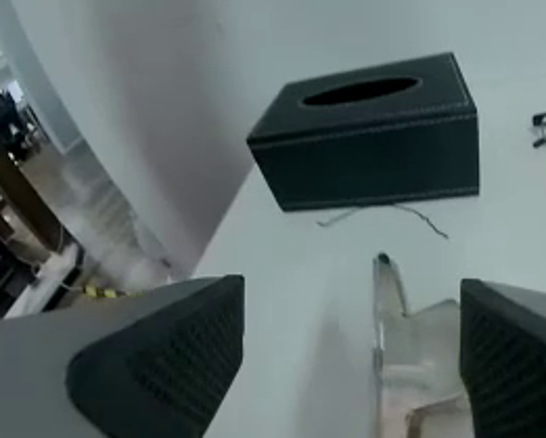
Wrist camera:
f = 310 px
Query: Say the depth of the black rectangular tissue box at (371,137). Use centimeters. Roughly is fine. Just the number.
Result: 24
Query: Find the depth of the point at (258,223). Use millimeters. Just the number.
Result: 355
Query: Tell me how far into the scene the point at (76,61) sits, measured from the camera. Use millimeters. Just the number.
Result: 620
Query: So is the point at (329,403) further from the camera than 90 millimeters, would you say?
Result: Yes
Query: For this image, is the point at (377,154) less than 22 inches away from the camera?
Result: Yes
